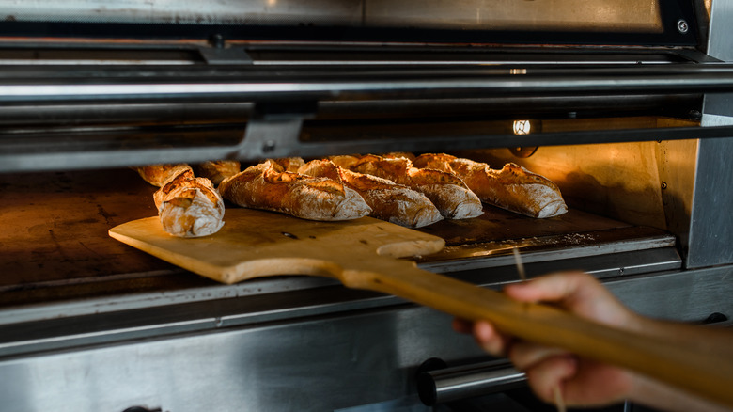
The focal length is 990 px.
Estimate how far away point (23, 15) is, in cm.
102.9
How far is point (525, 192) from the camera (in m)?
1.41
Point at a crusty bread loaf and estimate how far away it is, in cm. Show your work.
Position in the image: (503, 185)
Edges: (418, 157), (567, 208)
Size in pixels = √((567 − 418)² + (208 − 157)²) = 157 px
Real size ≈ 23.0 cm
Distance from the camera = focal length × real size ÷ size in pixels = 990 × 23.0 ÷ 157 = 145.0 cm
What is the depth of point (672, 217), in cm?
133.7
